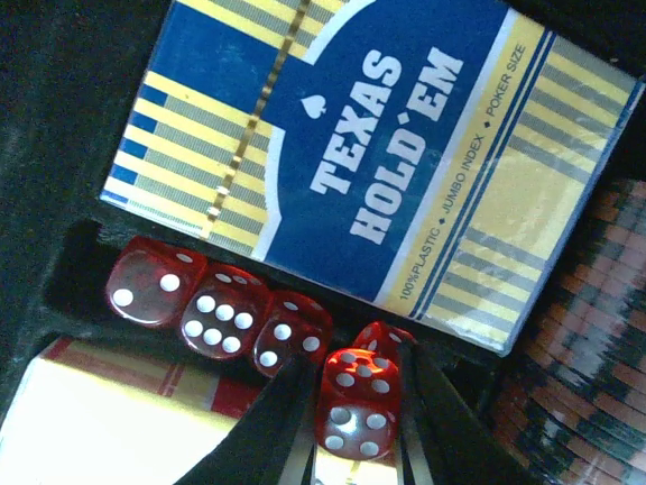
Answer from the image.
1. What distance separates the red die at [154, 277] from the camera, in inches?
Along the camera's viewing axis, the red die at [154, 277] is 3.5 inches out.
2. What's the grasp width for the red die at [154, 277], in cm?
For the red die at [154, 277], the width is 1.6 centimeters.
